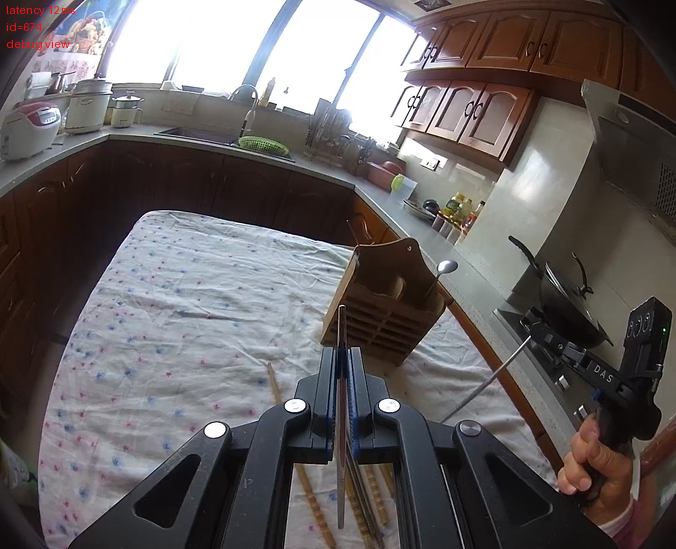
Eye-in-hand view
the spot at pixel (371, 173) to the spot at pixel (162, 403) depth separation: 162.9cm
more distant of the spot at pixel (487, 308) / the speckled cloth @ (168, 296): the spot at pixel (487, 308)
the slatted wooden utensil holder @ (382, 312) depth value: 38.5cm
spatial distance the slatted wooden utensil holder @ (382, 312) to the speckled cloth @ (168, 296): 33.7cm
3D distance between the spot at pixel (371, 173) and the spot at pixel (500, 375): 172.4cm
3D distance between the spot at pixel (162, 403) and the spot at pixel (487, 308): 81.3cm
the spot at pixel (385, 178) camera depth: 175.6cm
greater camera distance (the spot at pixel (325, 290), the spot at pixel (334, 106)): the spot at pixel (334, 106)
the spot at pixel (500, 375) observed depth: 53.2cm
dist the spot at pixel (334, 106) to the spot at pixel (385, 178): 66.6cm
